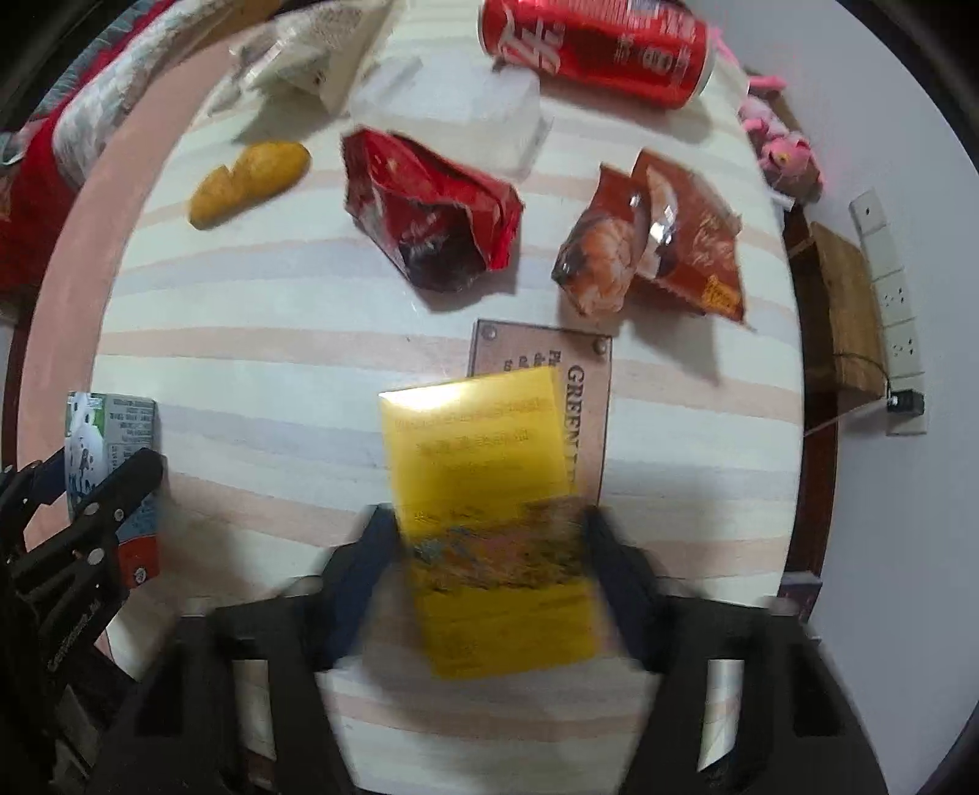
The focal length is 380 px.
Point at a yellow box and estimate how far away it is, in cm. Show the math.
Position in the image: (484, 506)
Edge pixels: (405, 539), (576, 511)
Size in the image = √((576 − 405)² + (539 − 511)²) = 173 px
Physical size ≈ 5.5 cm
Depth = focal length × physical size / size in the image = 380 × 5.5 / 173 = 12.1 cm
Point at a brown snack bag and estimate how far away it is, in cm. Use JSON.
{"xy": [599, 255], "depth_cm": 10.9}
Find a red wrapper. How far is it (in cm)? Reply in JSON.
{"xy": [446, 222], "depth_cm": 10.3}
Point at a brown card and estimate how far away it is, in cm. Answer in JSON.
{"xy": [501, 346], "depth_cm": 13.1}
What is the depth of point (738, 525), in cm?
12.7
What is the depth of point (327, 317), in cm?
13.2
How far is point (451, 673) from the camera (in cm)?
10.9
